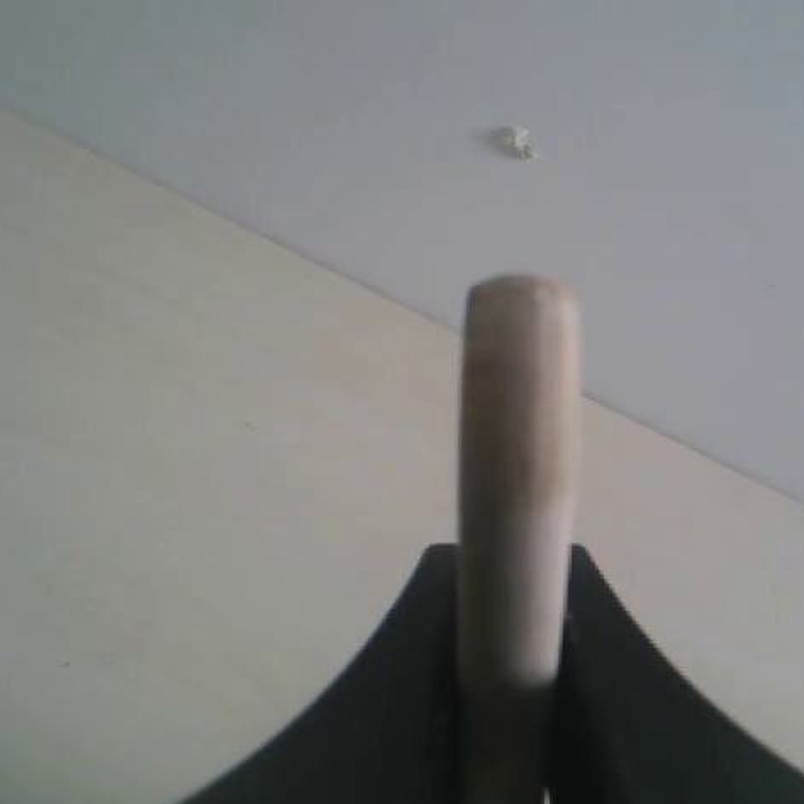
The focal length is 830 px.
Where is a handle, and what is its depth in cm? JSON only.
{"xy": [521, 355], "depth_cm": 7.2}
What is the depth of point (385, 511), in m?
0.379
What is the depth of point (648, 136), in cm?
44.8
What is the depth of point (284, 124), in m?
0.463
